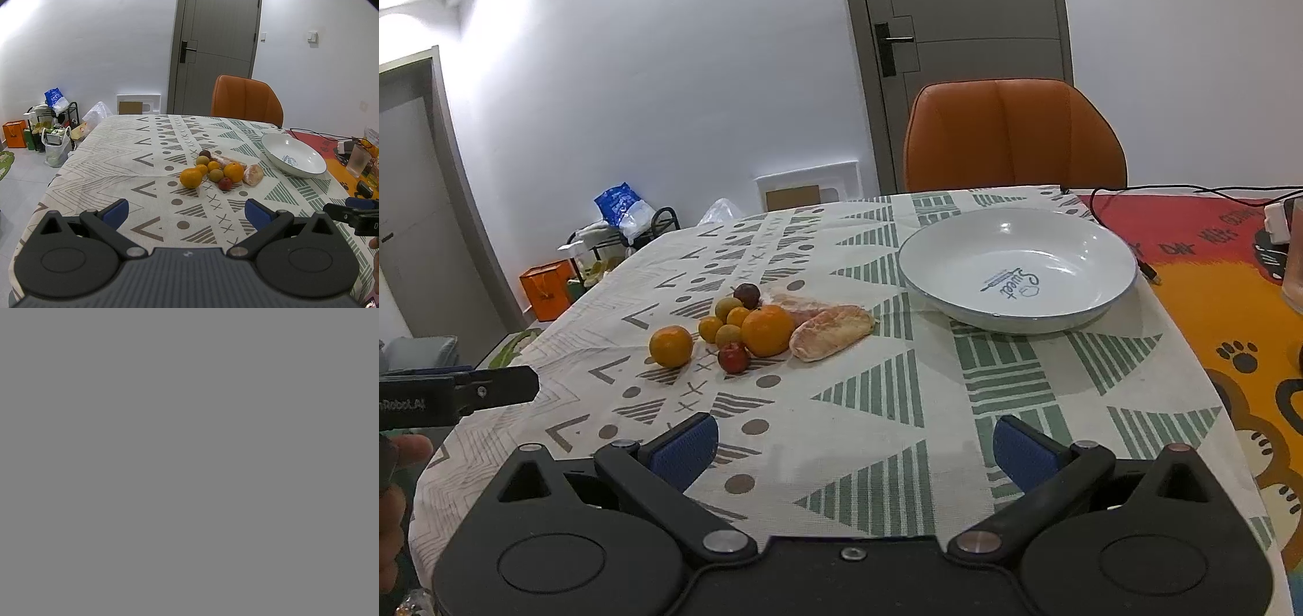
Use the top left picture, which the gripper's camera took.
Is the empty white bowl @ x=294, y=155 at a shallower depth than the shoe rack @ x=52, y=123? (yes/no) yes
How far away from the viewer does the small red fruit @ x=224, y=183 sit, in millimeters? Depth: 315 millimeters.
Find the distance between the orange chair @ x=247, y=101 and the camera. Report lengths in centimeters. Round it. Its depth is about 92 centimeters.
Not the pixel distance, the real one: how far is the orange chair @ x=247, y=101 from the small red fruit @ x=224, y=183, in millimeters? roughly 761 millimeters
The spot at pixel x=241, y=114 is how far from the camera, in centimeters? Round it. The spot at pixel x=241, y=114 sits about 93 centimeters away.
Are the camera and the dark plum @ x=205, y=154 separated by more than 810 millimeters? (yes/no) no
